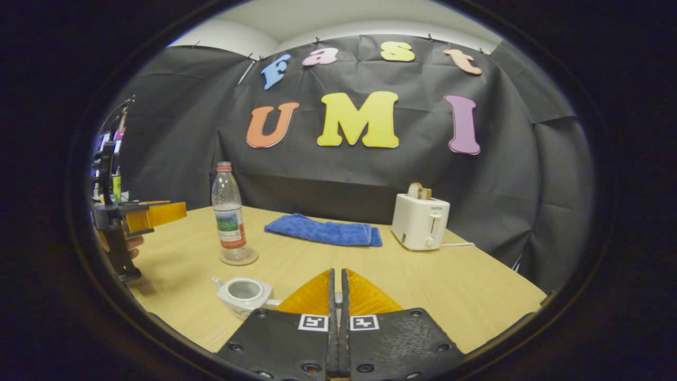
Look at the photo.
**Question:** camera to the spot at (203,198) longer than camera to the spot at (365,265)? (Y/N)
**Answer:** Y

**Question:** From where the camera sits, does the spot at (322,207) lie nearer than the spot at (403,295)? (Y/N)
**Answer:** N

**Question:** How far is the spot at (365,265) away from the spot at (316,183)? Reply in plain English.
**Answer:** About 53.4 cm.

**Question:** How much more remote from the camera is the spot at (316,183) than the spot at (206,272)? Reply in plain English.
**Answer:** 55.5 cm farther.

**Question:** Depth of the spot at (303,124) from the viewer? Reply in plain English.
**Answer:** Approximately 79.0 cm.

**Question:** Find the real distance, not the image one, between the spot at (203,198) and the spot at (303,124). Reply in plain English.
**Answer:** Around 85.7 cm, point to point.

